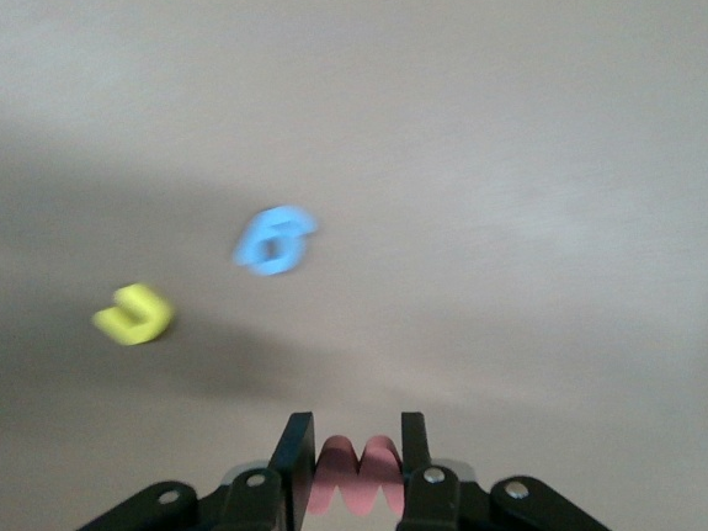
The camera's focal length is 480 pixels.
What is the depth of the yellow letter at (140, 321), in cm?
24.0
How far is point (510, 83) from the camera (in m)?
0.238
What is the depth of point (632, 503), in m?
0.279
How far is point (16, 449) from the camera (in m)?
0.228
